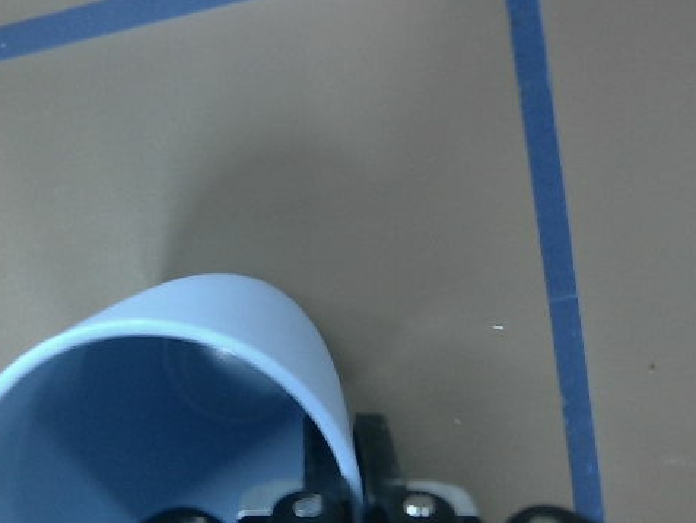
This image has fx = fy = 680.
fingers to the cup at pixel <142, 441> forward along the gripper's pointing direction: 4.1 cm.
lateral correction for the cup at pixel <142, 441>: Left.
